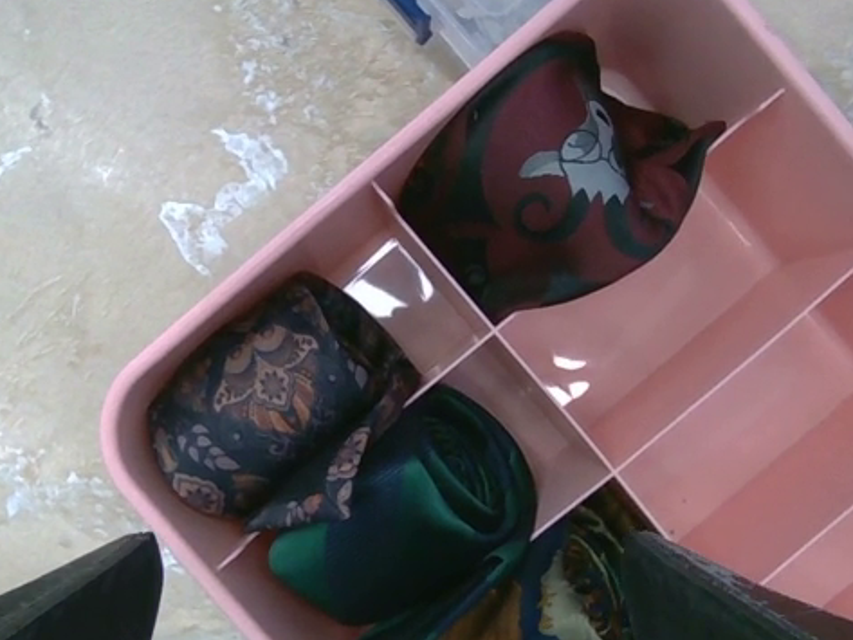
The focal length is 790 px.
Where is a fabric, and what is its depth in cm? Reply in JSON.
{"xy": [554, 181], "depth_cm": 23.2}
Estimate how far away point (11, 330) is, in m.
0.32
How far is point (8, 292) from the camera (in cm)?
31.7
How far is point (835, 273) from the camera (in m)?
0.26
